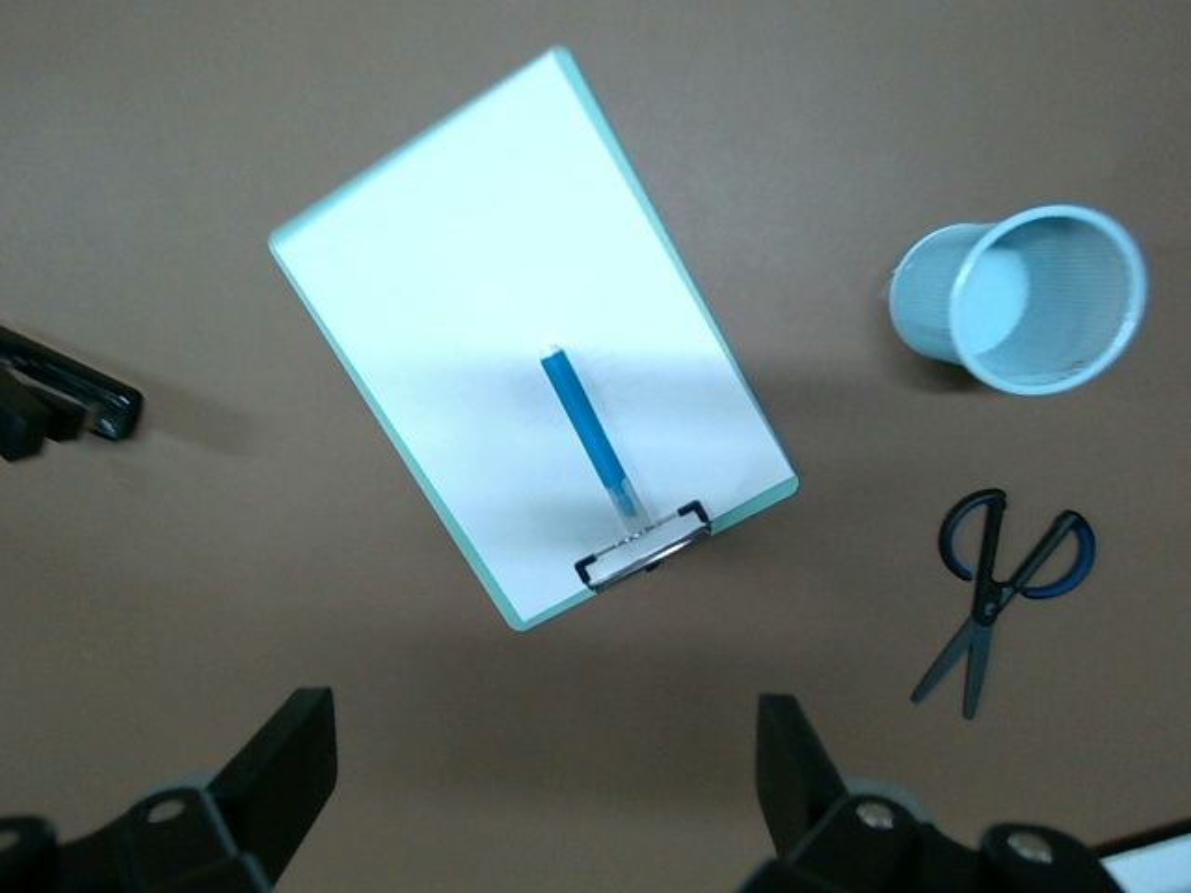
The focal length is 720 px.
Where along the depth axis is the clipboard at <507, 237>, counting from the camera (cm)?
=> Around 44.7 cm
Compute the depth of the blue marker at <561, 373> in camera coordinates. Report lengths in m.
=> Around 0.451 m
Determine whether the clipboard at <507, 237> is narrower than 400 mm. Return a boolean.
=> True
